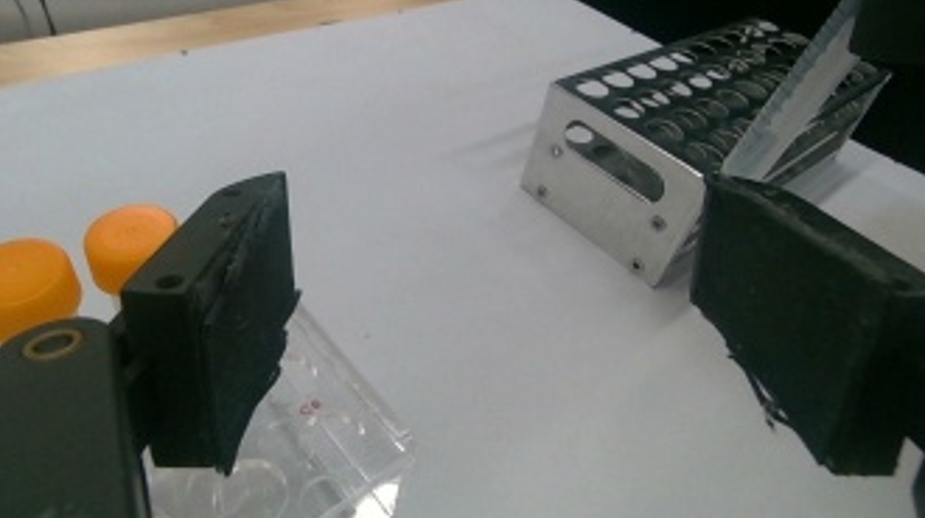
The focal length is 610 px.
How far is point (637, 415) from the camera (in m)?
0.265
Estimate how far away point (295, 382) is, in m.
0.175
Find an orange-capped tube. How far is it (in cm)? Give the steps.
Pixel: (127, 233)
Endpoints: (92, 273), (154, 204)
Apparent span = sqrt((154 - 92)**2 + (273 - 204)**2) = 93 px
Real span ~ 2.1 cm
Depth = focal length * real span / apparent span = 610 * 2.1 / 93 = 13.8 cm
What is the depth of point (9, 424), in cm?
5.2
